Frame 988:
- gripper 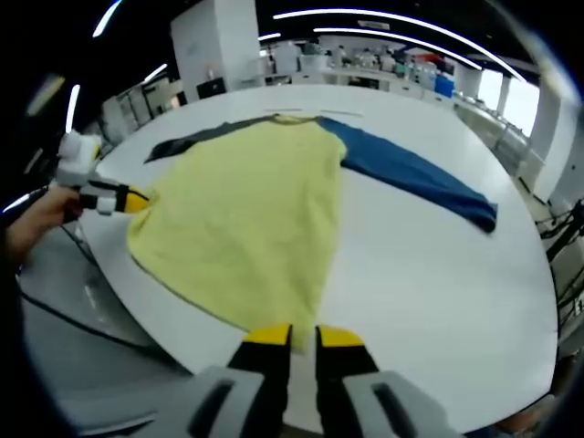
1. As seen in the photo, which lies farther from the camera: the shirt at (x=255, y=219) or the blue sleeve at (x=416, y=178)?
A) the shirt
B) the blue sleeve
B
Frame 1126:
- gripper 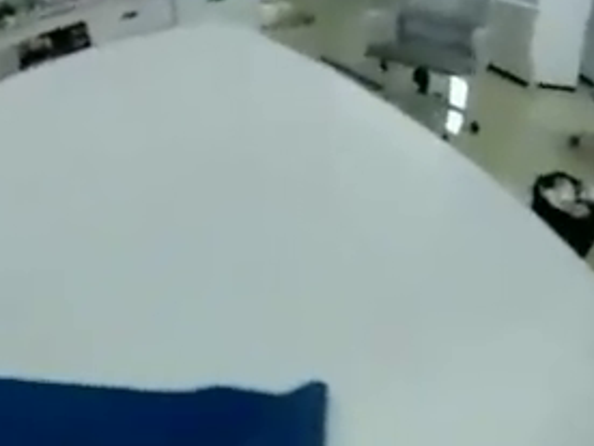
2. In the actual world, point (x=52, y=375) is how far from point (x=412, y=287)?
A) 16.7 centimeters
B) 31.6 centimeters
A
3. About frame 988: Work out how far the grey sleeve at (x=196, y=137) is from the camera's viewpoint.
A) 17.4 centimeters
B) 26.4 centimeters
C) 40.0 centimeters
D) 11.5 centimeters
C
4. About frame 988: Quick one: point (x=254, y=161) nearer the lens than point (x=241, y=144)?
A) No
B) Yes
B
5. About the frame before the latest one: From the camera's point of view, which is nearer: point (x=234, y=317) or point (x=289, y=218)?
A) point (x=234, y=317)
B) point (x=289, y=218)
A
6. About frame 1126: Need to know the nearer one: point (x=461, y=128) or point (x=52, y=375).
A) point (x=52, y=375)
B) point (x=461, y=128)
A
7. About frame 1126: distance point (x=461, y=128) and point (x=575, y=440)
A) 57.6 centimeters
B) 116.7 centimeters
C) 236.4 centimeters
C
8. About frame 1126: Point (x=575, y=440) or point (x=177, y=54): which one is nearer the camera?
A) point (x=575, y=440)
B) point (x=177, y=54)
A
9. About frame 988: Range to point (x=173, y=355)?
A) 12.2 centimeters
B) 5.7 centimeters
A
